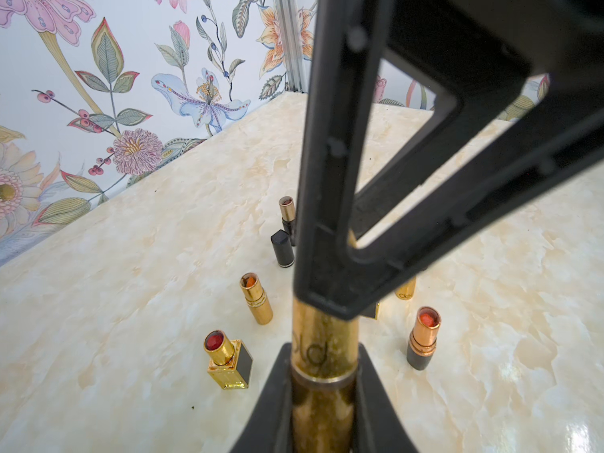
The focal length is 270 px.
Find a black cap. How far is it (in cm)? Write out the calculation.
Pixel: (284, 255)
Edges: (277, 231), (288, 266)
Size in pixels = sqrt((288 - 277)^2 + (266 - 231)^2) = 37 px
True size ≈ 4.3 cm
Depth = focal length * true size / size in pixels = 270 * 4.3 / 37 = 31.4 cm
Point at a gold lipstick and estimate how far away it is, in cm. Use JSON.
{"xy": [252, 287], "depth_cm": 24.1}
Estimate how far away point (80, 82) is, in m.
0.419
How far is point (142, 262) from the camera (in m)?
0.351
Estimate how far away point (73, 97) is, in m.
0.416
